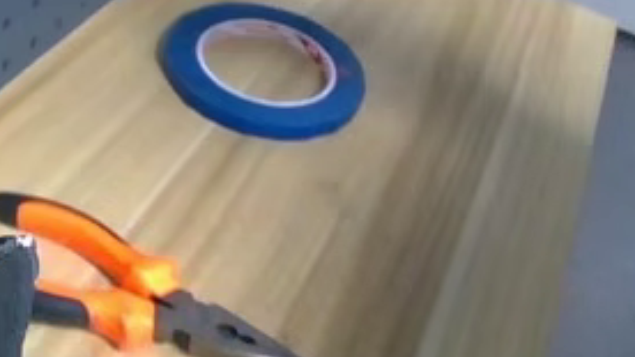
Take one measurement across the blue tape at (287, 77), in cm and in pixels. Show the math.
True size ≈ 11.0 cm
Edge pixels: (163, 46), (361, 96)
Size in the image = √((361 − 163)² + (96 − 46)²) = 204 px
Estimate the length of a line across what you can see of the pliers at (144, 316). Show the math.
True size ≈ 3.9 cm
Edge pixels: (129, 348), (173, 261)
Size in the image = √((173 − 129)² + (348 − 261)²) = 97 px
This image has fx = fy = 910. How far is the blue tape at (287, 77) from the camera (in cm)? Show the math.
Depth = focal length × true size / size in the image = 910 × 11.0 / 204 = 49.1 cm
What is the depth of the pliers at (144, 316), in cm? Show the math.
Depth = focal length × true size / size in the image = 910 × 3.9 / 97 = 36.6 cm
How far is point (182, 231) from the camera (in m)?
0.40
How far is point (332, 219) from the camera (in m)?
0.43
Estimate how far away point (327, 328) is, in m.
0.38
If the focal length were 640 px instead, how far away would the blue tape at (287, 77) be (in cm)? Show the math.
Depth = focal length × true size / size in the image = 640 × 11.0 / 204 = 34.5 cm
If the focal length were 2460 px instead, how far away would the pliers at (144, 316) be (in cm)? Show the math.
Depth = focal length × true size / size in the image = 2460 × 3.9 / 97 = 98.9 cm
